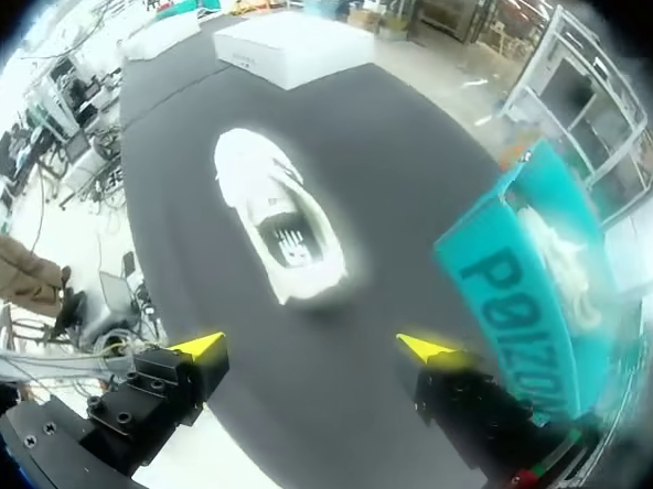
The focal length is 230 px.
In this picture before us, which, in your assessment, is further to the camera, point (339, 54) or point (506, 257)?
point (339, 54)

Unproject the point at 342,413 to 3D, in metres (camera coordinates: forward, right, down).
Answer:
(0.240, 0.024, 0.215)

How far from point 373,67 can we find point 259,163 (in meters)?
0.507

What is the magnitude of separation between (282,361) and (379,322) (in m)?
0.133

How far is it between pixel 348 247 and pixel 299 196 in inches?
4.03

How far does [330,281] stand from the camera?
0.219 m

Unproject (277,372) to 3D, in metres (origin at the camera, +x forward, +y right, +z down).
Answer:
(0.254, -0.060, 0.160)

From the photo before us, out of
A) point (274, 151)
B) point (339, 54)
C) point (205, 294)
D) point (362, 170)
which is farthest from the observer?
point (339, 54)

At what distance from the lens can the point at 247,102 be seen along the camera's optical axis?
41.1 cm

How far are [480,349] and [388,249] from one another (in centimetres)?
22.0

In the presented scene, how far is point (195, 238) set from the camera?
1.003ft

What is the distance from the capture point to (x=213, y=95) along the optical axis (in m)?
0.424

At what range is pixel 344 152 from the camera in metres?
0.372

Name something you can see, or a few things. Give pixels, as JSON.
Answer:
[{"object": "teal shoebox", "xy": [531, 285]}]

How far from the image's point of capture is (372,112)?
0.417 metres

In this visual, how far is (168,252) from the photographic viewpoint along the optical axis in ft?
0.969

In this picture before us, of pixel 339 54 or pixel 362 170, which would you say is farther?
pixel 339 54

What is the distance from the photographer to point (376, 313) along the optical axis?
0.288 metres
